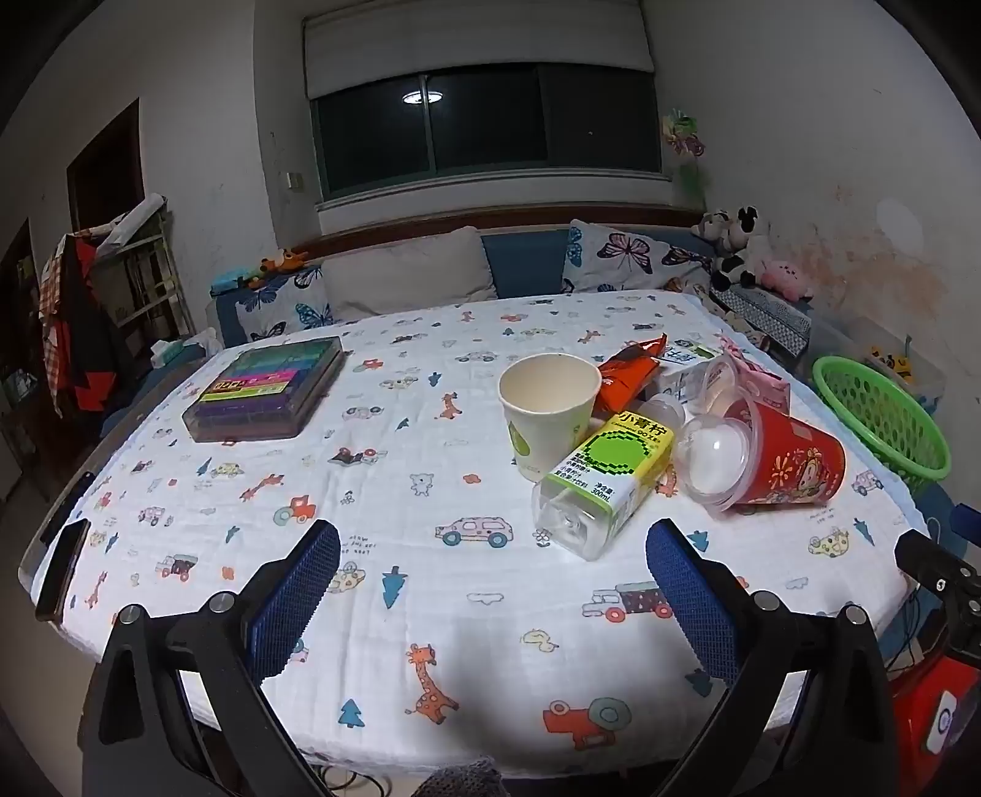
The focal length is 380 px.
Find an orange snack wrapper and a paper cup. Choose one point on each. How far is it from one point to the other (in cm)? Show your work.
Orange snack wrapper: pixel (625, 374), depth ≈ 30.4 cm
Paper cup: pixel (546, 394), depth ≈ 29.6 cm
Difference across the image ≈ 7.2 cm
Depth difference = 30.4 - 29.6 = 0.8 cm
Total distance = √(difference across the image² + depth difference²) = √(7.2² + 0.8²) = 7.2 cm
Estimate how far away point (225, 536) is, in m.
0.263
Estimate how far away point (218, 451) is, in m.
0.378
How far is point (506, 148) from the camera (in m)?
1.760
